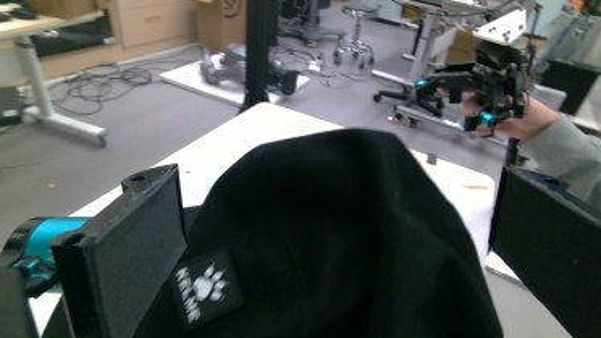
how wide the small paw-print label at pixel (204, 287) is?
A: 29 millimetres
B: 9 millimetres
C: 51 millimetres
D: 17 millimetres
Answer:
A
Camera distance of the small paw-print label at pixel (204, 287)?
A: 625 millimetres
B: 264 millimetres
C: 406 millimetres
D: 171 millimetres
Answer:
D
